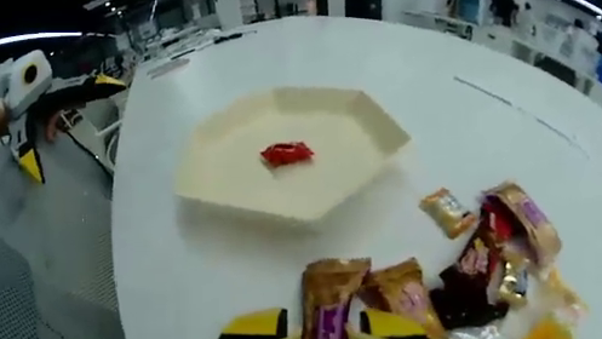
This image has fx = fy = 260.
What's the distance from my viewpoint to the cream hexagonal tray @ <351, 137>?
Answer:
253 millimeters
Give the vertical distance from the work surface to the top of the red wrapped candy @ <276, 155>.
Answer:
20 millimeters
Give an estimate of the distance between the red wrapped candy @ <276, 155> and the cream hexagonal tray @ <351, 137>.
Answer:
81 millimeters
